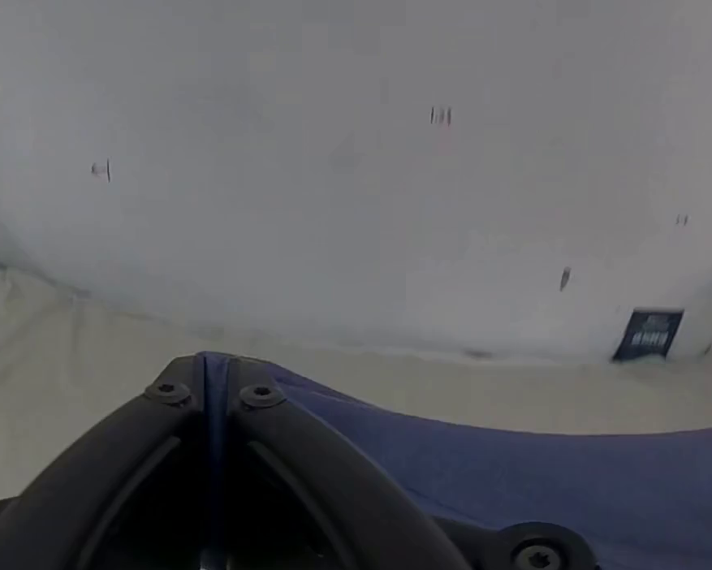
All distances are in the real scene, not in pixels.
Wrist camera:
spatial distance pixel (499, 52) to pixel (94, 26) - 77 cm
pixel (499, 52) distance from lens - 74 cm
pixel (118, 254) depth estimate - 91 cm
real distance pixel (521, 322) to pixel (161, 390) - 100 cm
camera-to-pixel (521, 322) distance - 100 cm
